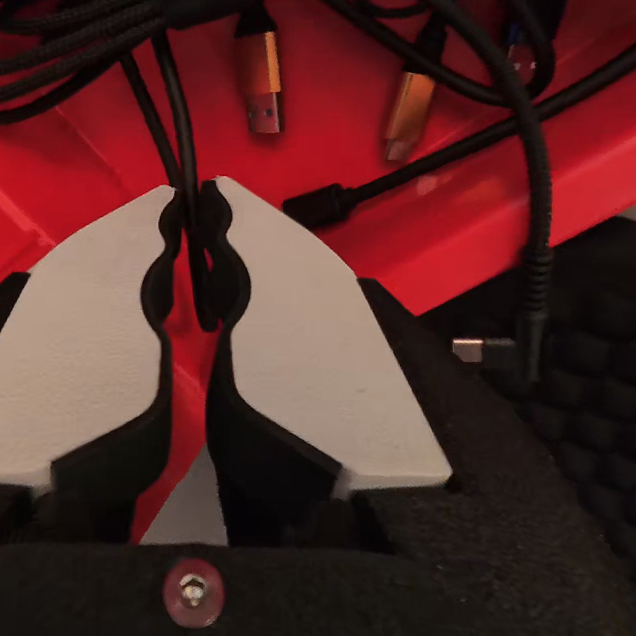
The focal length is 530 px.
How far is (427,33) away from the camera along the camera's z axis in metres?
0.143

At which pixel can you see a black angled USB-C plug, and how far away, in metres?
(486, 347), 0.156 metres

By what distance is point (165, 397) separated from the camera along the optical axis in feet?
0.239

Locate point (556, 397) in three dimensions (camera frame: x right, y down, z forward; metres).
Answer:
(0.075, 0.023, 0.205)

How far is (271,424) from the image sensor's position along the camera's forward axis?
0.239 ft

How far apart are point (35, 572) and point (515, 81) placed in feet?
0.412

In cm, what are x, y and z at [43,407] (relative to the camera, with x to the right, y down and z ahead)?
(-3.7, 1.2, 6.8)

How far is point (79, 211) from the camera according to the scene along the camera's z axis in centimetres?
14.9

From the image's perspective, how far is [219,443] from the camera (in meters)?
0.090

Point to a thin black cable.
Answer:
[182, 120]

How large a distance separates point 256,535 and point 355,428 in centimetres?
21.8

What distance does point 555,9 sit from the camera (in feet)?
0.450

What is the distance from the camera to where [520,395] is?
20.5 cm

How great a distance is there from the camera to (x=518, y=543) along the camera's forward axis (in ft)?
0.227
